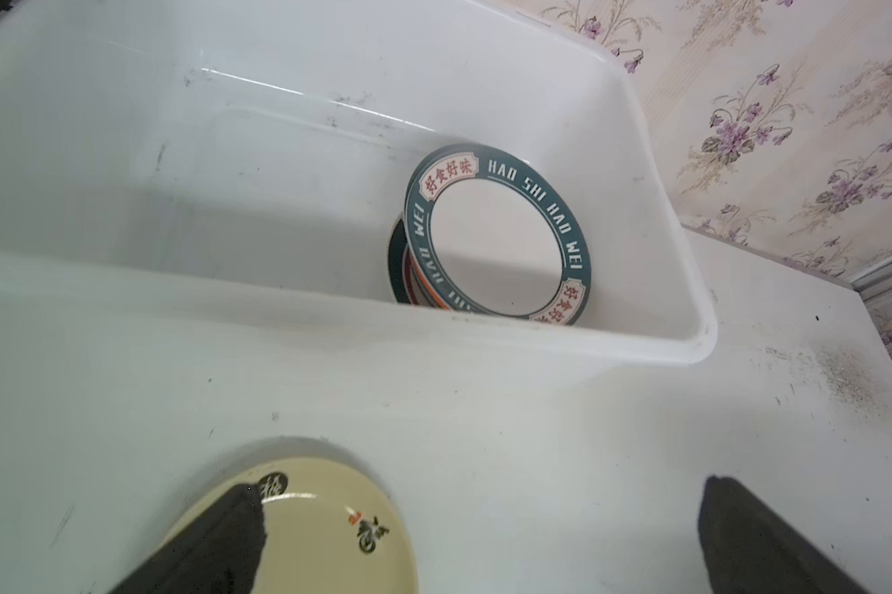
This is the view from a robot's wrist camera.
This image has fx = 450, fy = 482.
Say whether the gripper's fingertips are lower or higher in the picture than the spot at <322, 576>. In the picture, the gripper's fingertips appear higher than the spot at <322, 576>.
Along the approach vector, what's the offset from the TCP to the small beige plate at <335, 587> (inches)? 3.7 inches forward.
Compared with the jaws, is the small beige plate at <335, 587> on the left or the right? Looks like left.
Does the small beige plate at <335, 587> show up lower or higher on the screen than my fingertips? The small beige plate at <335, 587> is lower in the picture.
